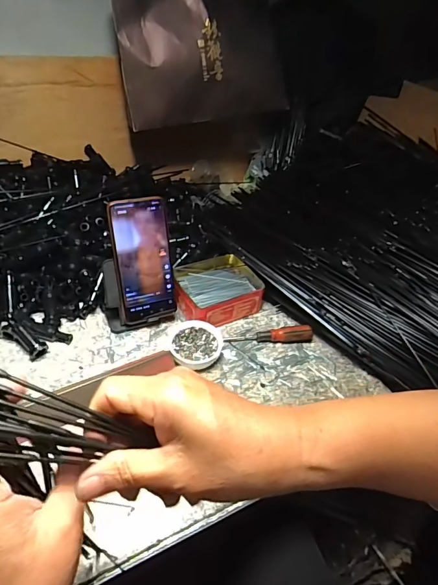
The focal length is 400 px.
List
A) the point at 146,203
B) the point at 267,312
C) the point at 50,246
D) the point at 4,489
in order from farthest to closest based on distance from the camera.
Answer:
the point at 267,312 → the point at 50,246 → the point at 146,203 → the point at 4,489

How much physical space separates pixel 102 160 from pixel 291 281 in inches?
16.42

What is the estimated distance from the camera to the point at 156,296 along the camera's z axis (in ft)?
1.85

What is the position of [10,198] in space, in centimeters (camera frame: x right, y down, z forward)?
(-32.1, -14.4, 61.6)

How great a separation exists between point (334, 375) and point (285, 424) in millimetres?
355

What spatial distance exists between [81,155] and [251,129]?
0.33m

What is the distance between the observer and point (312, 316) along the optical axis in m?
0.57

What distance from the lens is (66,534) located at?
21.2cm

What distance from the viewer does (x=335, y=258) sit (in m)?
0.60

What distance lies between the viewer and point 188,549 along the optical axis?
56.3 centimetres

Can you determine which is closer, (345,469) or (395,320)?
(345,469)

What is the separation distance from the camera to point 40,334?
0.54 m

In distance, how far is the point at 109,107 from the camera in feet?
2.29

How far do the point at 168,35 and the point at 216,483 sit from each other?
2.100 ft

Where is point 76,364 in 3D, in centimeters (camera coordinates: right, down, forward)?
(-18.7, 9.5, 52.2)

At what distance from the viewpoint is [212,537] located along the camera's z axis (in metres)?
0.57

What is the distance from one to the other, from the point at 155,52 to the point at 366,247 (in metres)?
0.43

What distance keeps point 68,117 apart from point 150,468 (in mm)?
642

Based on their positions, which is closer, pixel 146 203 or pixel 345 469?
pixel 345 469

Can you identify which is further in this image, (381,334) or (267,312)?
(267,312)

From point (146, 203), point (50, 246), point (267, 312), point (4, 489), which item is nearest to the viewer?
point (4, 489)

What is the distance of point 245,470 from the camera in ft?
0.67

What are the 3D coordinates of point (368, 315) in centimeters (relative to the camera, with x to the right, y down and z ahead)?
(20.5, 3.2, 54.6)
